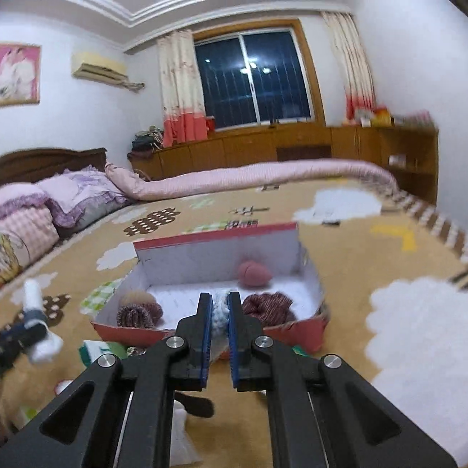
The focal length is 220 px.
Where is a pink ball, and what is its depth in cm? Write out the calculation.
Pixel: (253, 274)
Opposite edges: (237, 274), (271, 274)
Apparent size = 271 − 237 = 34 px
Physical size ≈ 5.1 cm
Depth = focal length × physical size ÷ apparent size = 220 × 5.1 ÷ 34 = 33.0 cm
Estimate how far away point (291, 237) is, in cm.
31.3
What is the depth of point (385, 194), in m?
0.61
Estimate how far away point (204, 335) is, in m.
0.08
